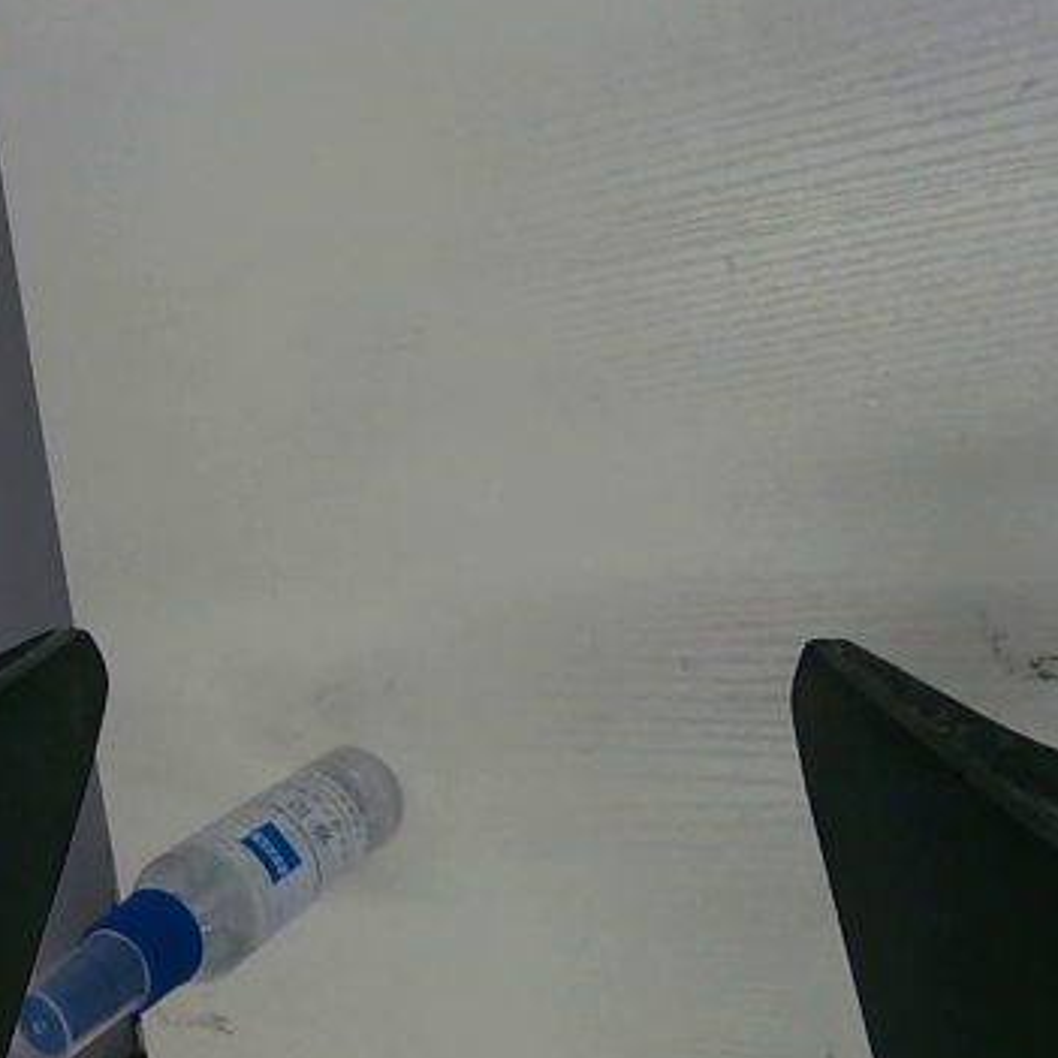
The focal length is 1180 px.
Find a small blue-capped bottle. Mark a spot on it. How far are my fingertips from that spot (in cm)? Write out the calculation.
Where the fingertips would meet: at (447, 656), depth ~ 14.9 cm
Small blue-capped bottle: at (212, 896), depth ~ 26.9 cm
Forward = object depth - fingertip depth = 26.9 - 14.9 = 12.0 cm
Right of the fingertips ~ -5.8 cm
Down from the fingertips ~ 6.9 cm
Distance = sqrt(forward**2 + right**2 + down**2) = sqrt(12.0**2 + (-5.8)**2 + 6.9**2) = 15.0 cm
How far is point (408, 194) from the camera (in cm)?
31.7
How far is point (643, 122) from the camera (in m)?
0.289
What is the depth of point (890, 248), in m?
0.271
